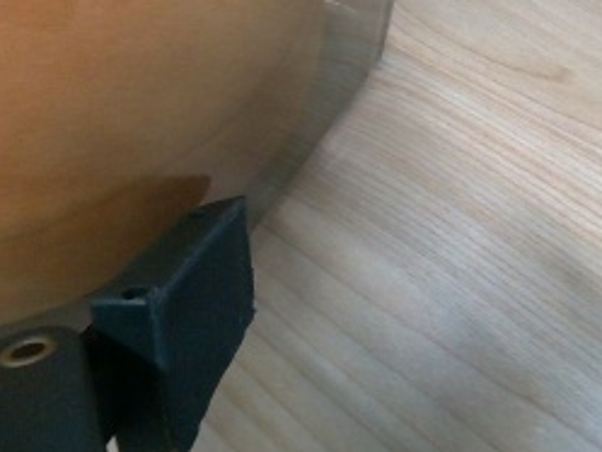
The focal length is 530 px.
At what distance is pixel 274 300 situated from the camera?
0.131 meters

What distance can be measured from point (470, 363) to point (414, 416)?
0.018 metres

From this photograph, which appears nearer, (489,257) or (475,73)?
(489,257)

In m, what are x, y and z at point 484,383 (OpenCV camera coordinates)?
(0.042, 0.036, 0.116)

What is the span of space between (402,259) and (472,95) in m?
0.064

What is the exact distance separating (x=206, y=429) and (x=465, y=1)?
164 millimetres

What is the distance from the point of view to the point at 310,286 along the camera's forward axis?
0.433 feet

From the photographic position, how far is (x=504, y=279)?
0.128m

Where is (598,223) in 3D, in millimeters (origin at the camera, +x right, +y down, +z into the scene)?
(81, -1, 134)

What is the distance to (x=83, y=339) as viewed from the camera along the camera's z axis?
0.230 ft

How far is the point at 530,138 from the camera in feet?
0.492

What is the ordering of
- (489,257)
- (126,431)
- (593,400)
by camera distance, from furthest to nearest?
1. (489,257)
2. (593,400)
3. (126,431)

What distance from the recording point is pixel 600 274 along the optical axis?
0.414 feet

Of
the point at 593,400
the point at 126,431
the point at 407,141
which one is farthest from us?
the point at 407,141

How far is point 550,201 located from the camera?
0.454 feet

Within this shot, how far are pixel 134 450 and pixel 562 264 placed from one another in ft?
0.348

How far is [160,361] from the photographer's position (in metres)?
0.070

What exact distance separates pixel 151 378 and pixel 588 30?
0.597 ft

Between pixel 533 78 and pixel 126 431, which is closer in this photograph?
pixel 126 431

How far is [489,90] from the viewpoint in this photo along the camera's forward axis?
0.528 ft

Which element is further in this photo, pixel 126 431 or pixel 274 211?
pixel 274 211

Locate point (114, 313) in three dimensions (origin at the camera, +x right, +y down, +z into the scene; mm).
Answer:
(-22, 11, 69)
